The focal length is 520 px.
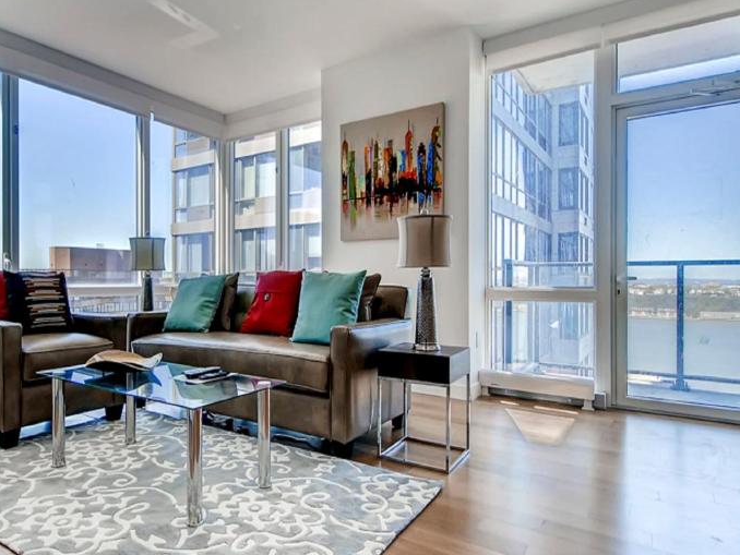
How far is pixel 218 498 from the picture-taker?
201 cm

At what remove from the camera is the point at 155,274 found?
5.13 meters

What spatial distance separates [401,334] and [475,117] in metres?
1.97

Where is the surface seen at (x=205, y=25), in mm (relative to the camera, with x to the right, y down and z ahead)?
(-1219, -1864, 3714)

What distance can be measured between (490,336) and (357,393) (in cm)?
197

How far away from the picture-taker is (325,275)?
3210 mm

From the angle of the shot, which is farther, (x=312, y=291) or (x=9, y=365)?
(x=312, y=291)

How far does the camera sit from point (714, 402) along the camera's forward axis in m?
3.66

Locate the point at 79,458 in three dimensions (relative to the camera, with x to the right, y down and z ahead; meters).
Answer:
(-1.41, 0.88, 2.35)

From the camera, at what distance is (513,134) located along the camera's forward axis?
4.35m

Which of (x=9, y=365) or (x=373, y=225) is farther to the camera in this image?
(x=373, y=225)

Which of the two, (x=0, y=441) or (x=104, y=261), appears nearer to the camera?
(x=0, y=441)

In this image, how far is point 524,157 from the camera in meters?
4.27

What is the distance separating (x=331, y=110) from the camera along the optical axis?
4636 millimetres

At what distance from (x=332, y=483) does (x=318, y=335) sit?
3.05 feet

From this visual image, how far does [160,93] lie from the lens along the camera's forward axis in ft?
16.3

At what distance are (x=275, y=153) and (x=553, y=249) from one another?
9.74 feet

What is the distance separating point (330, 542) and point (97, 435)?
1.68m

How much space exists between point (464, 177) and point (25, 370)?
3156 millimetres

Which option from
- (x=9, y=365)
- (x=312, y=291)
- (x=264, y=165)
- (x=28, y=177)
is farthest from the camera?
(x=264, y=165)

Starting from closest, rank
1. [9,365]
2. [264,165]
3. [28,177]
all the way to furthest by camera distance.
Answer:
[9,365] → [28,177] → [264,165]

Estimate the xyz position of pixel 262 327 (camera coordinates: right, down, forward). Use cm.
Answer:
(-72, 33, 339)

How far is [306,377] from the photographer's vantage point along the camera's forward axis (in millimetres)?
2591
